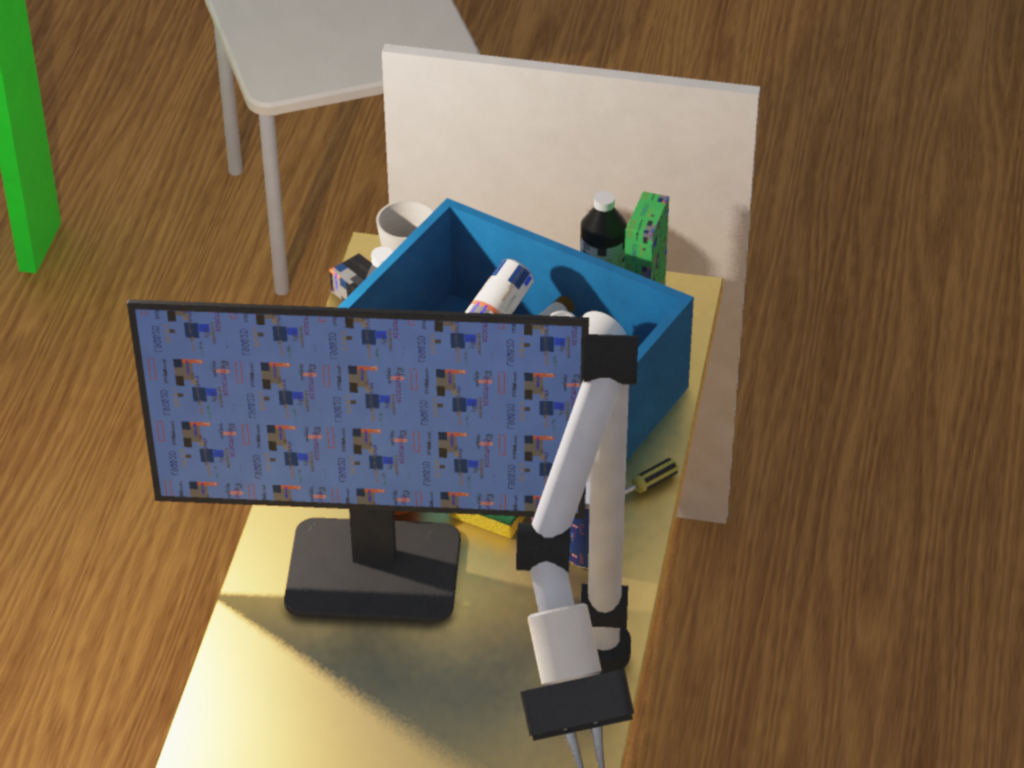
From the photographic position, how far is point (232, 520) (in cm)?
458.0

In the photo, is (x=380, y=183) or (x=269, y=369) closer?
(x=269, y=369)

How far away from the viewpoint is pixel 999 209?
5180 millimetres

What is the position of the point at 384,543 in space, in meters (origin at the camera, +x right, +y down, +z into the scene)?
(-0.165, 0.207, 3.393)

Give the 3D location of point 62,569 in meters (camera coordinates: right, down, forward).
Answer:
(-0.772, 0.319, 4.498)

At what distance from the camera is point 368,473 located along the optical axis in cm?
329.1

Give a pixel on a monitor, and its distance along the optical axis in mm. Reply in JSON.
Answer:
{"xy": [358, 432], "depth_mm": 3241}

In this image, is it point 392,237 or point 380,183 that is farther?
point 380,183

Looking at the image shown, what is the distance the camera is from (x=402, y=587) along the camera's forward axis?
3.390m

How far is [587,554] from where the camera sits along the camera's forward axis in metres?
3.402

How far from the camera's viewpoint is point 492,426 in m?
3.219

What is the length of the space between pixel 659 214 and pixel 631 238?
0.178ft

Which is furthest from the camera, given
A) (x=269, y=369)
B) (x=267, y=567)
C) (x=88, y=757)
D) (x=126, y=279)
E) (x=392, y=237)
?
(x=126, y=279)

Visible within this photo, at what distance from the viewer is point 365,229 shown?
16.882 feet

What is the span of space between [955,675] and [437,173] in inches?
46.81

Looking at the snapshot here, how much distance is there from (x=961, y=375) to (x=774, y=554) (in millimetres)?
585

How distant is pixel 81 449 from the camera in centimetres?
470.8

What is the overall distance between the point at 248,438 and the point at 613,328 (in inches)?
22.56
